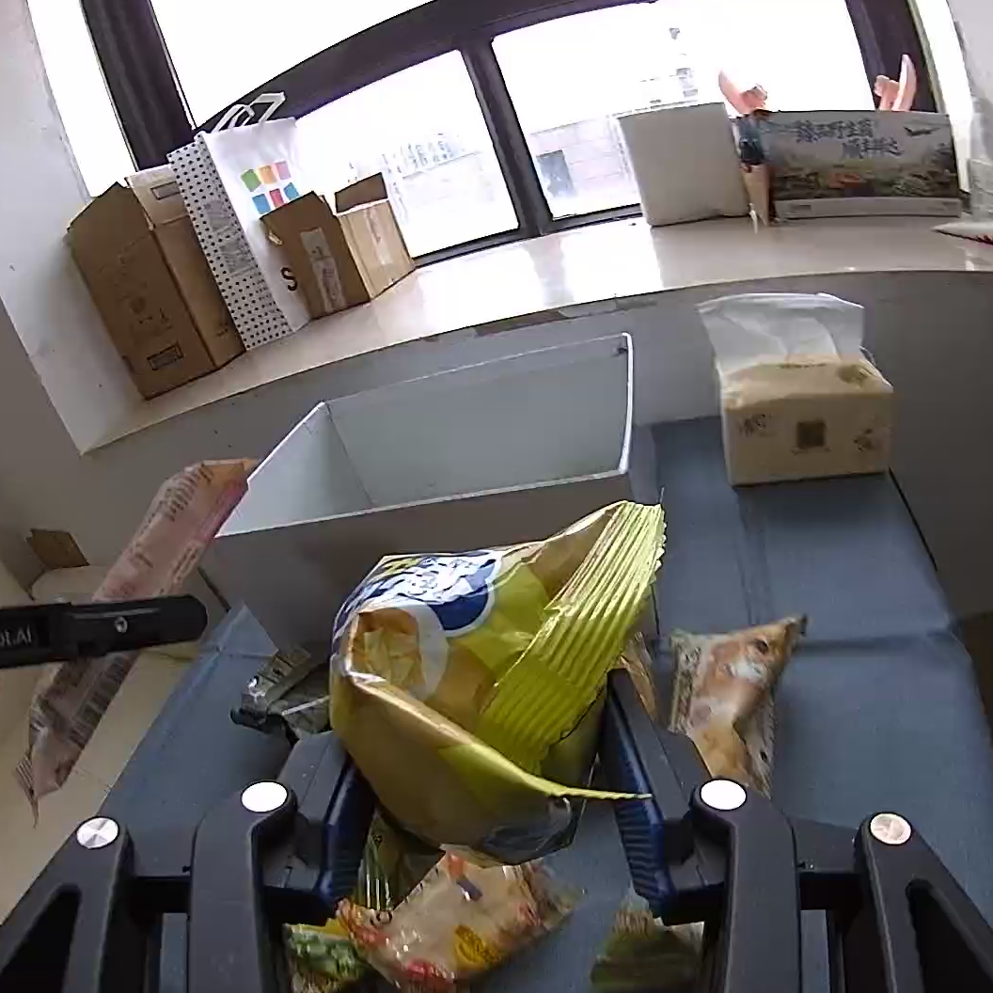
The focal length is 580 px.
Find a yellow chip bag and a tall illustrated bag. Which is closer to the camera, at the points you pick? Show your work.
Yellow chip bag: pixel (469, 666), depth ≈ 9.0 cm
Tall illustrated bag: pixel (234, 173), depth ≈ 75.0 cm
Compare the depths: 9.0 < 75.0
Answer: yellow chip bag
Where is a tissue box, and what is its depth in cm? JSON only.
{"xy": [798, 419], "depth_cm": 37.0}
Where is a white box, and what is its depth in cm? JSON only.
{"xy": [506, 449], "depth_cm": 49.9}
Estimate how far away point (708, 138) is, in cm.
62.6
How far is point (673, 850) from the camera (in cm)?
6.7
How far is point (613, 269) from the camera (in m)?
0.582
